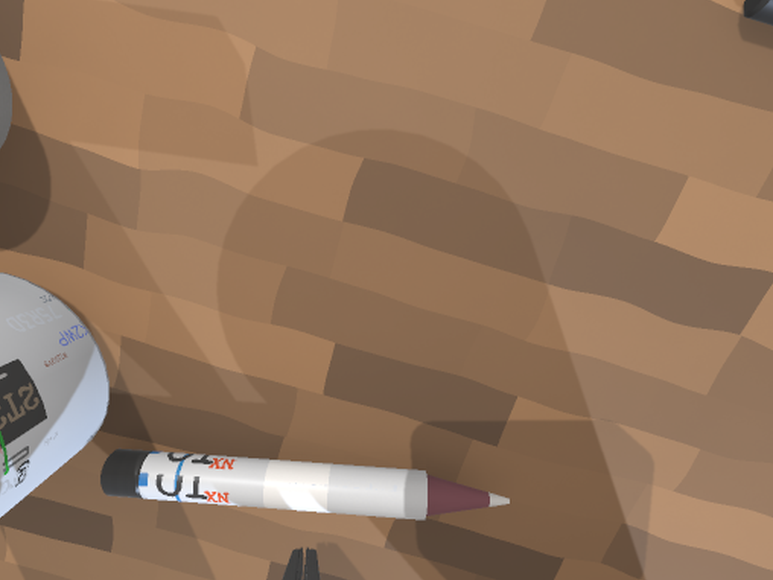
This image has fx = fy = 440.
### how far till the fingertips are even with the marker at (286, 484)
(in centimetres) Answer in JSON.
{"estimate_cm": 0.5}

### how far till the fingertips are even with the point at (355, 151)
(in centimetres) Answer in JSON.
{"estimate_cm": 2.8}

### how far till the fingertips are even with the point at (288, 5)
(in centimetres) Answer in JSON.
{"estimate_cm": 3.2}

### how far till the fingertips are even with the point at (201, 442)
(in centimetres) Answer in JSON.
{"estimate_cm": 2.2}

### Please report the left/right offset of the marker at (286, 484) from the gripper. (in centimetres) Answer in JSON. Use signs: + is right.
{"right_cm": -0.5}

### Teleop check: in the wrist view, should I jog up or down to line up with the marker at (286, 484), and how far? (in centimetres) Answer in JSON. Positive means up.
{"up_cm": 2.5}

